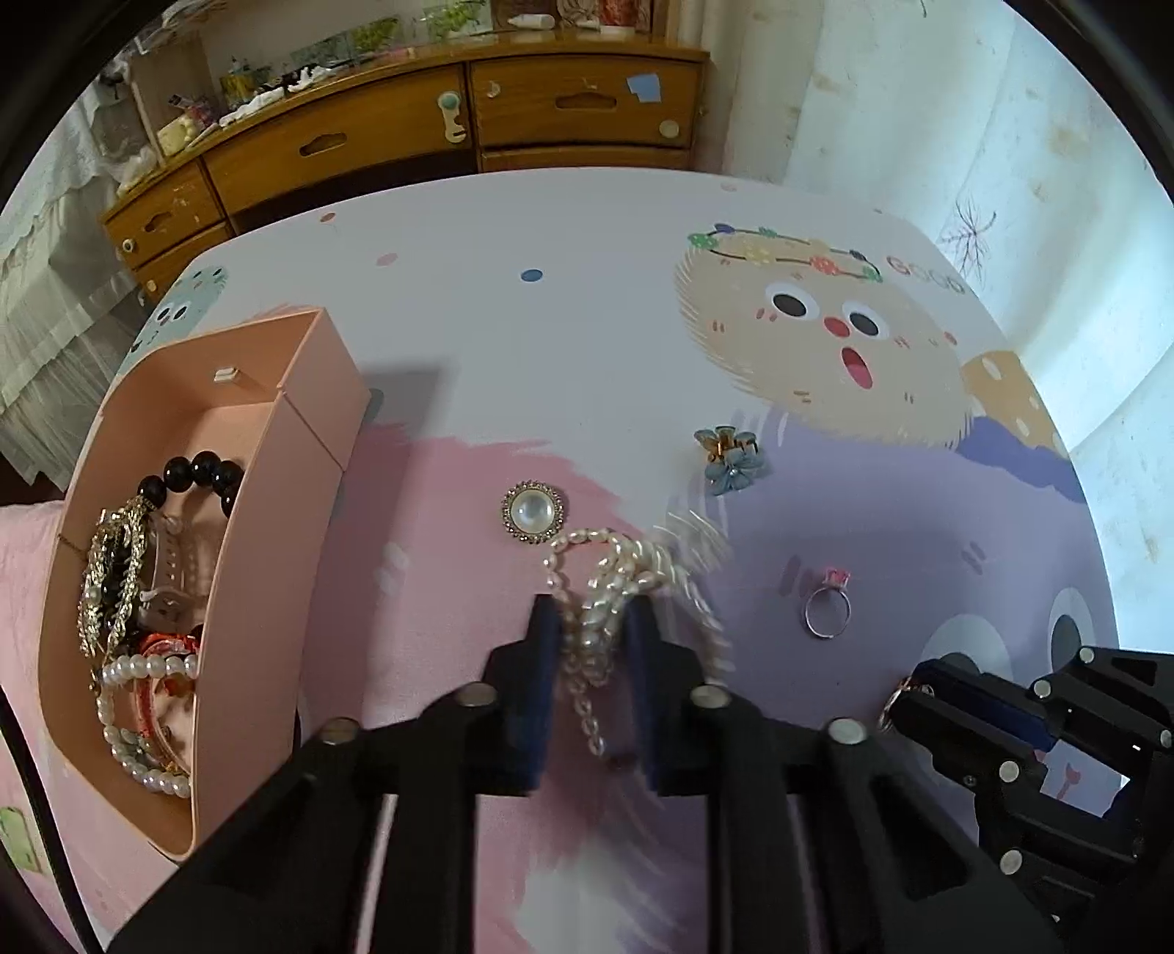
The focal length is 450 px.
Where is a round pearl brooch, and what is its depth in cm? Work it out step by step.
Pixel: (533, 511)
Edges: (501, 502), (564, 523)
Size in the image = √((564 − 501)² + (523 − 502)²) = 66 px
Real size ≈ 2.2 cm
Distance = focal length × real size ÷ size in the image = 450 × 2.2 ÷ 66 = 15.0 cm
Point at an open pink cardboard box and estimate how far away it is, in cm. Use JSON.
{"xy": [293, 470], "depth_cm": 11.7}
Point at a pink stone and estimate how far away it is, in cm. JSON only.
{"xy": [827, 613], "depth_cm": 12.8}
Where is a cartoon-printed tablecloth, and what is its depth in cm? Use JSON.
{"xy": [587, 309], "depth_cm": 18.7}
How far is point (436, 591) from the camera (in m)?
0.132
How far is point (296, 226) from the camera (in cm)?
24.6
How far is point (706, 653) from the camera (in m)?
0.124
